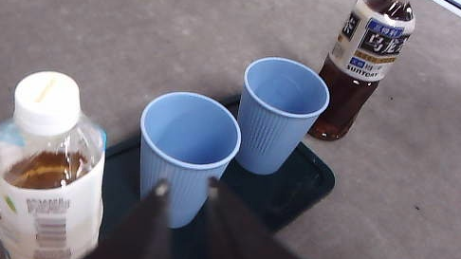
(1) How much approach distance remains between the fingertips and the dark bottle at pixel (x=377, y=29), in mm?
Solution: 301 millimeters
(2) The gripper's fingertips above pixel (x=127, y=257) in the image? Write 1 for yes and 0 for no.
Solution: 1
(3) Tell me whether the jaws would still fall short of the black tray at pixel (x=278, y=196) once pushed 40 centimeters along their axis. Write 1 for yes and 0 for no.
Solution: 0
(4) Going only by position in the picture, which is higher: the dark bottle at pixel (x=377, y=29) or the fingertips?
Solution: The dark bottle at pixel (x=377, y=29)
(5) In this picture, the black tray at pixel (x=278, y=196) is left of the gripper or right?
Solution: Right
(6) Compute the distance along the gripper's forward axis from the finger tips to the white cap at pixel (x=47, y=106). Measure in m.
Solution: 0.086 meters
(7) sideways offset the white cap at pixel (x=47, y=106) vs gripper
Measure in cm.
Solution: 6.9 centimeters left
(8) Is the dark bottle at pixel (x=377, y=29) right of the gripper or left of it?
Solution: Right
